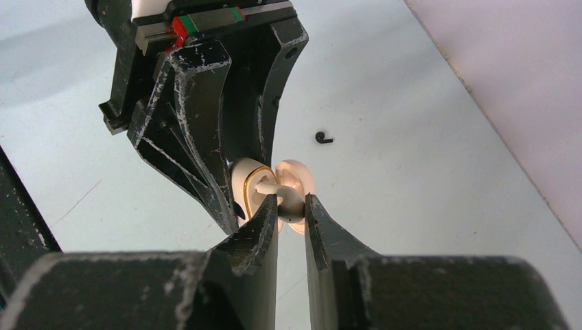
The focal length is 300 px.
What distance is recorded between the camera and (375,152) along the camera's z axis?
19.44 inches

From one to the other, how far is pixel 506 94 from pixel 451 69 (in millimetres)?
109

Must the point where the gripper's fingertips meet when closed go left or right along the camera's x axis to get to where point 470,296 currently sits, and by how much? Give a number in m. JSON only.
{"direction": "right", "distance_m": 0.020}

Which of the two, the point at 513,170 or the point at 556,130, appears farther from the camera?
the point at 513,170

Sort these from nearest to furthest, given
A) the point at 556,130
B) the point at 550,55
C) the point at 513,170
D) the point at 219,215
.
the point at 219,215 < the point at 550,55 < the point at 556,130 < the point at 513,170

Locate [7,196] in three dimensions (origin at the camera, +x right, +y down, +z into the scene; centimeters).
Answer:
(-33.7, 3.6, 34.5)

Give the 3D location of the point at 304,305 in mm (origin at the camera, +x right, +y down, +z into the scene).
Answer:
(15, 192, 406)

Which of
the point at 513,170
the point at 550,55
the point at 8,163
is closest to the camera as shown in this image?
the point at 8,163

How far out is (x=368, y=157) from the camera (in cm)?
48.8

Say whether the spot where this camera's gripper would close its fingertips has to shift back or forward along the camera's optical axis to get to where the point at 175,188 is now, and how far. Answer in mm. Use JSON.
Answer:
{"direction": "forward", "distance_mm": 249}

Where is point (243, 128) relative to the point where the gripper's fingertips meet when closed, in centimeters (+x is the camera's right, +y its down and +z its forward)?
(-2.9, -4.0, 2.6)

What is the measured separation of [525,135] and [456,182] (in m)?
0.17

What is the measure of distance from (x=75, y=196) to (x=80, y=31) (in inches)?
9.23

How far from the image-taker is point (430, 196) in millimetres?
501

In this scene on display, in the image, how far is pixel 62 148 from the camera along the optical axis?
1.228 ft

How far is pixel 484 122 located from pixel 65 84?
0.71 metres

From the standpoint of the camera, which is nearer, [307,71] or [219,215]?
[219,215]

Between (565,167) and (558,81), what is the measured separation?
0.529ft

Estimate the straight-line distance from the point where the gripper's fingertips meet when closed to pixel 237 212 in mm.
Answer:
45

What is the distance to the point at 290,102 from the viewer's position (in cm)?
47.4

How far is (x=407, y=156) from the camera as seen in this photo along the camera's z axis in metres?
0.51

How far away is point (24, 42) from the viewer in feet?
1.28

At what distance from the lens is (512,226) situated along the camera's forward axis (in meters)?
0.53

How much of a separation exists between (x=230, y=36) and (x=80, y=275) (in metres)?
0.11

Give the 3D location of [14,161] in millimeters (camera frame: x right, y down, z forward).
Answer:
(-341, -5, 357)

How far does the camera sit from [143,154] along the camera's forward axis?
0.557 ft

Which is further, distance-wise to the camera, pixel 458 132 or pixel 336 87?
pixel 458 132
